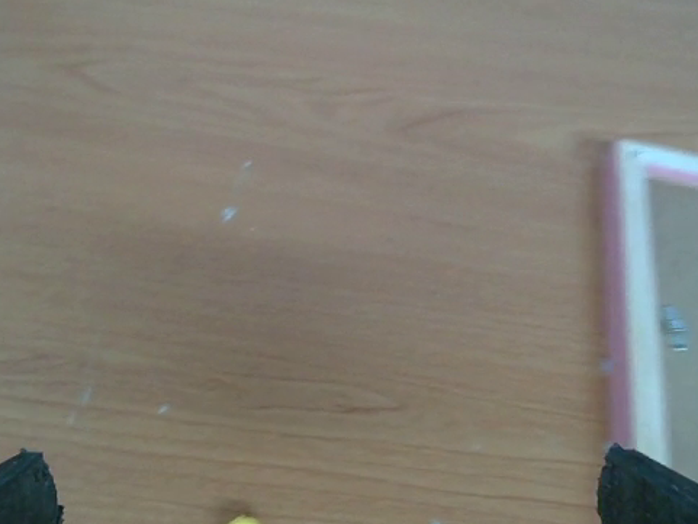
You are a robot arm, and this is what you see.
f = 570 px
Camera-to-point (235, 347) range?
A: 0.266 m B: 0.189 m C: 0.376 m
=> A
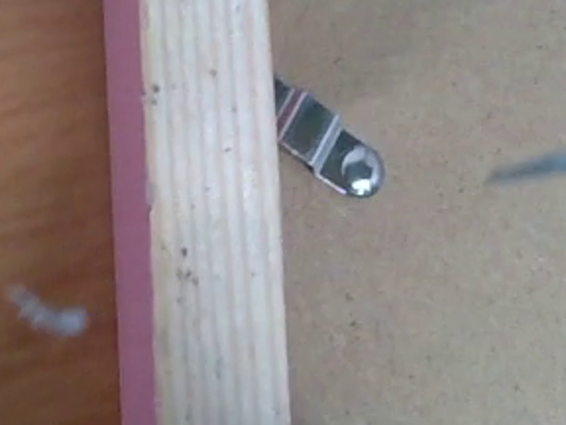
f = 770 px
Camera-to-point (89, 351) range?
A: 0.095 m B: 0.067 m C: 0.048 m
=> A
